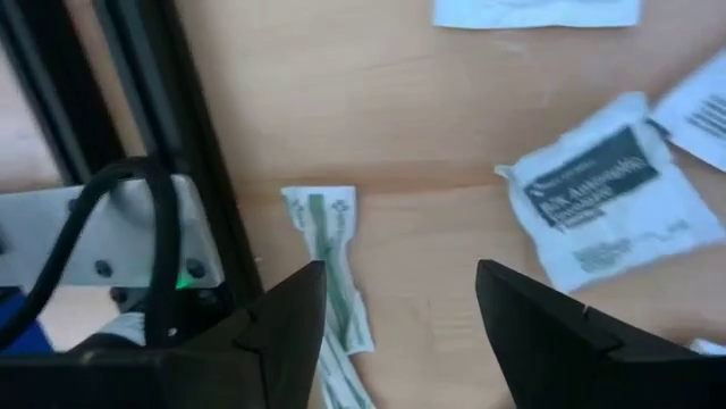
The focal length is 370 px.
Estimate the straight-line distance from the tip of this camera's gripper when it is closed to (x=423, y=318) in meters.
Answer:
0.058

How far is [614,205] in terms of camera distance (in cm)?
12.0

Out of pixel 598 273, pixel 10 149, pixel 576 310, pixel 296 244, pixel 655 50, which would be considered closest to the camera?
pixel 576 310

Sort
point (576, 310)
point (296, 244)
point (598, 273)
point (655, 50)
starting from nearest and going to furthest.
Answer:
point (576, 310)
point (655, 50)
point (598, 273)
point (296, 244)

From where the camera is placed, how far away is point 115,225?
6.29 inches

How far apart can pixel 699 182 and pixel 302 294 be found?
12.2cm

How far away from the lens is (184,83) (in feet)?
0.454

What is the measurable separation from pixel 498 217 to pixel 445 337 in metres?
0.060

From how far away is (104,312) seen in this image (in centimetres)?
22.3

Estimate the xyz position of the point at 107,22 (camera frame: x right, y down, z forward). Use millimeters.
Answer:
(-89, -64, 125)

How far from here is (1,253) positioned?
199 mm

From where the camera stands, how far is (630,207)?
119mm

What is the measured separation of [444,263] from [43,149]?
0.681 ft

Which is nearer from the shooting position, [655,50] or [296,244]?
[655,50]

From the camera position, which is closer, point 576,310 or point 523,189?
point 576,310

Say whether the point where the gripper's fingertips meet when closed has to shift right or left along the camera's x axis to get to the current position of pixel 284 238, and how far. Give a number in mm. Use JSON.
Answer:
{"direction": "left", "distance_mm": 47}

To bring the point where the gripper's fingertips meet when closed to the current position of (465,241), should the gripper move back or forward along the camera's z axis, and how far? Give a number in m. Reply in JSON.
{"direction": "forward", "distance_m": 0.030}

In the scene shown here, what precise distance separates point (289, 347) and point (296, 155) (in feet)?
0.297

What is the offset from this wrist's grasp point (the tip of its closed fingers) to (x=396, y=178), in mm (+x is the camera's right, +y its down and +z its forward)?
(1, -30, 29)

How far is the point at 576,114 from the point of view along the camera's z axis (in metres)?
0.113

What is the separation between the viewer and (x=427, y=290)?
0.499 ft

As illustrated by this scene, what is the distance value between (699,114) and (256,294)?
172 mm

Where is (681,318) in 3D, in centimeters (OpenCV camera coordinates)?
(11.0, 3.8, 12.7)

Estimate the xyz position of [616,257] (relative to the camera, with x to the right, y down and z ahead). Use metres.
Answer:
(0.086, 0.017, 0.125)

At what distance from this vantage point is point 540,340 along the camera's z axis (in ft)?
0.240

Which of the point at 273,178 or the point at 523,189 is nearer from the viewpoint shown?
the point at 523,189

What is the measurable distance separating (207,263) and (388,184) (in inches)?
3.17
